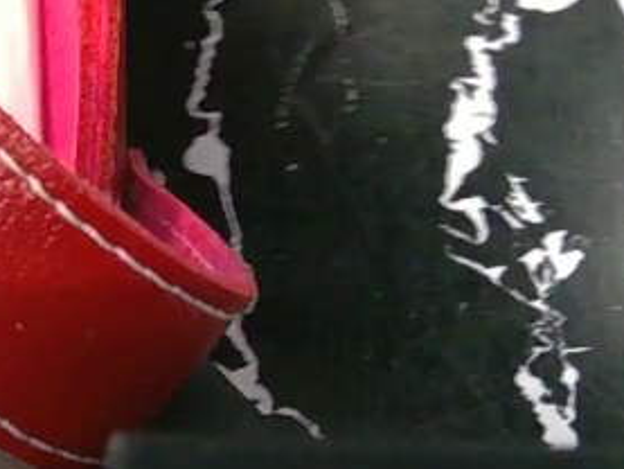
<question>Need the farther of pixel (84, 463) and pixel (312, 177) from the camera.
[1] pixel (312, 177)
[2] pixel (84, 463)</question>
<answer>1</answer>
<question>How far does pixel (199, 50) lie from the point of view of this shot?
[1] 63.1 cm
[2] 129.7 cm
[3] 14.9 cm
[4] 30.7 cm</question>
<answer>3</answer>
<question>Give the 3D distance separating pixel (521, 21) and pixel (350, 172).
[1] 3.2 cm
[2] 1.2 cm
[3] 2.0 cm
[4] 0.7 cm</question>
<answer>1</answer>
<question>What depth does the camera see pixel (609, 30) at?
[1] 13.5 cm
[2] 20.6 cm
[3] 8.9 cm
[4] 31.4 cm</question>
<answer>1</answer>
